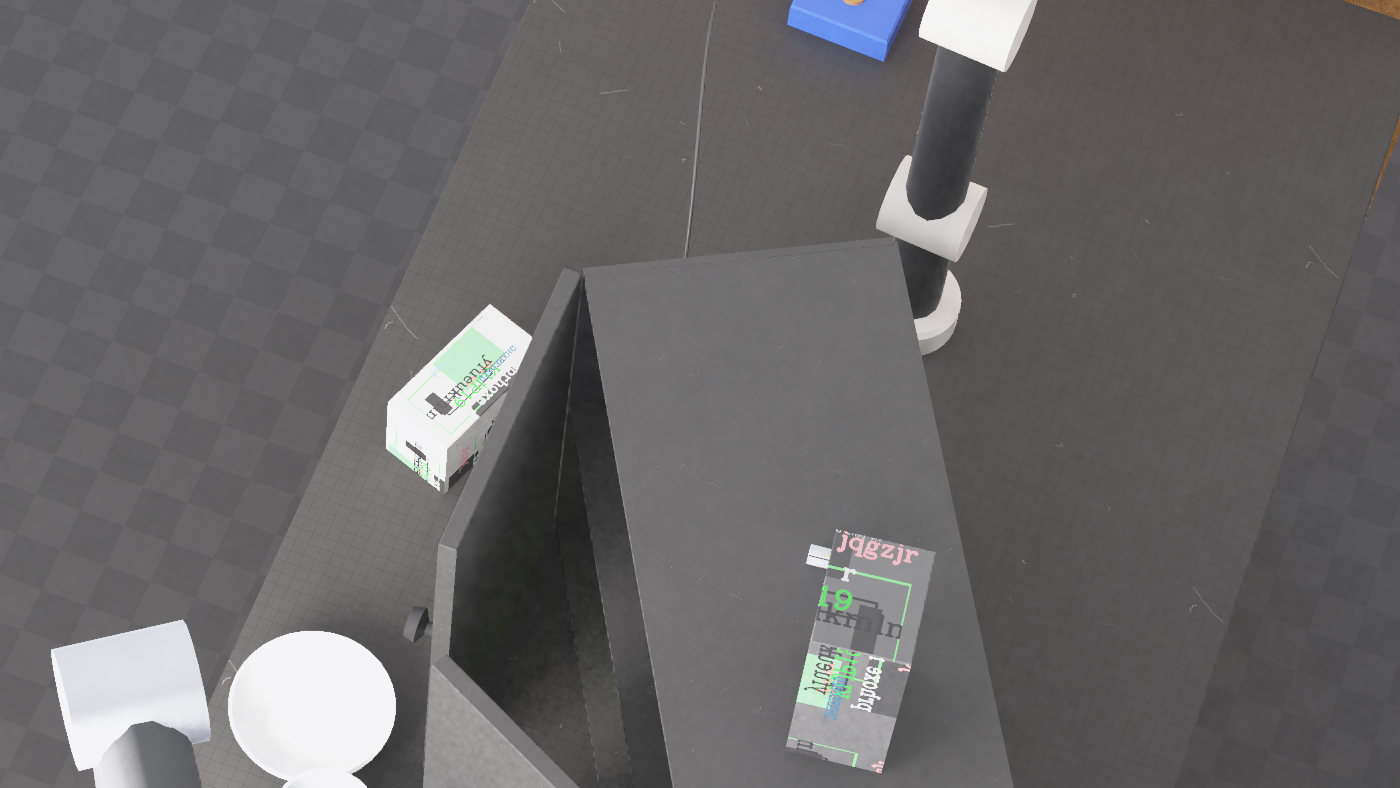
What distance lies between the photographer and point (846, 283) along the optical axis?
10.998 ft

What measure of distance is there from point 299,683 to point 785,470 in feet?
1.700

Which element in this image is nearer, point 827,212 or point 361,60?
point 827,212

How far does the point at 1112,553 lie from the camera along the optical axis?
3710mm

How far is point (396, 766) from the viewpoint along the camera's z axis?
11.703 feet

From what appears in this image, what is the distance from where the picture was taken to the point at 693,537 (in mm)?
3240

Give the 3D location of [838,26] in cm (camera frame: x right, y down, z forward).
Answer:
(11.8, -31.2, 390.4)

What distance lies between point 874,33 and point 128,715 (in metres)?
1.269

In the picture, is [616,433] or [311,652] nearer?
[616,433]

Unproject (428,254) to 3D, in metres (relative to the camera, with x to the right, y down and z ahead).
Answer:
(-0.224, -0.115, 3.794)

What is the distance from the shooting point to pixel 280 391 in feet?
15.439

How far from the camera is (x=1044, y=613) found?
144.80 inches

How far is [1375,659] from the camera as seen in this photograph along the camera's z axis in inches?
183.39

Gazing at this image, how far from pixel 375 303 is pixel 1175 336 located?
47.27 inches

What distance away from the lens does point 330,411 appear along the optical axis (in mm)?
4699

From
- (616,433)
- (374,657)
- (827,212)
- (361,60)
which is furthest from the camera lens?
(361,60)

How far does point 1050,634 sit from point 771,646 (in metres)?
0.520
